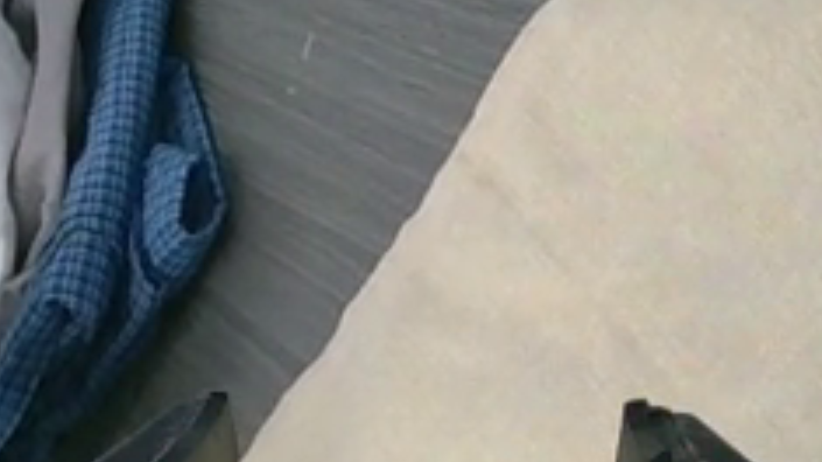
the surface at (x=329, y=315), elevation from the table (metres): 0.000
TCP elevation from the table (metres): 0.178
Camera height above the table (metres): 0.274
